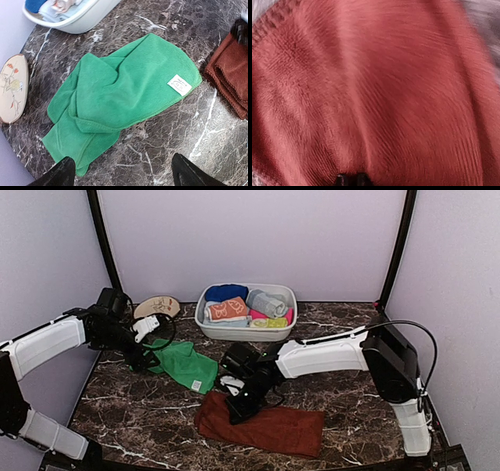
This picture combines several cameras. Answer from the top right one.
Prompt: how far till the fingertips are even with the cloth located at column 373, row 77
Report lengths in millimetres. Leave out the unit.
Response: 10

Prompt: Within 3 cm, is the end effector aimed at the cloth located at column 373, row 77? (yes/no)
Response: No

